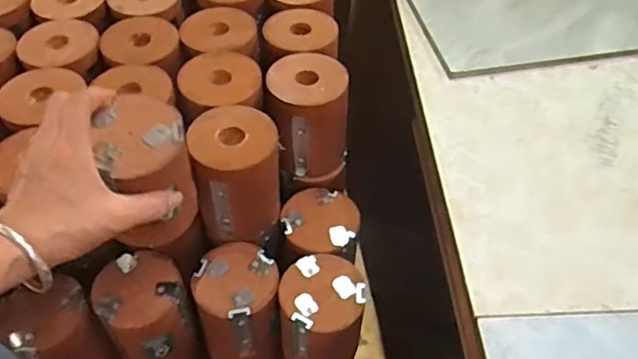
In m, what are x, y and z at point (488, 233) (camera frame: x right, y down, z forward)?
(0.143, 0.046, 0.488)

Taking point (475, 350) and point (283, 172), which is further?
point (283, 172)

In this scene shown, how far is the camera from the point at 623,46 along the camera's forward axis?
0.658 meters

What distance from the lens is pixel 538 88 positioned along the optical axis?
613 mm

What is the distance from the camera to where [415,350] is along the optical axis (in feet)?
3.570

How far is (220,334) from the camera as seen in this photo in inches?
25.17

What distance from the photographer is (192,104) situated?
542mm

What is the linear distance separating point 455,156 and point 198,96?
0.824ft

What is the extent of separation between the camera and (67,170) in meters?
0.373

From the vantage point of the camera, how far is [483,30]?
0.665 m

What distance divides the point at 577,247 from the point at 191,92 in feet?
1.213

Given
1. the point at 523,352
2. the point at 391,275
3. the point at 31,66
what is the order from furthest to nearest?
the point at 391,275, the point at 31,66, the point at 523,352

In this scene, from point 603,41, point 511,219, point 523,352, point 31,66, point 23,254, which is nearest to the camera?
point 23,254

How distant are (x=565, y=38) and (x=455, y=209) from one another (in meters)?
0.294

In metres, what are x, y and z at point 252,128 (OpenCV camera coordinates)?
(-0.059, -0.045, 0.509)

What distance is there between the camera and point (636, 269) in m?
0.470

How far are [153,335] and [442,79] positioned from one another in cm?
38.7

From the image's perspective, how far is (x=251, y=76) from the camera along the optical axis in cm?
56.4

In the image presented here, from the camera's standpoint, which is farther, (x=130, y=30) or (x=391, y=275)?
(x=391, y=275)

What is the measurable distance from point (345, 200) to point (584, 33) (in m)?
0.349

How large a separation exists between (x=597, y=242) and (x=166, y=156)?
0.358m

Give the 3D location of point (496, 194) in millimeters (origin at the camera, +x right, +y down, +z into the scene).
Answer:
(160, 13, 520)

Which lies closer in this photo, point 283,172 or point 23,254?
point 23,254
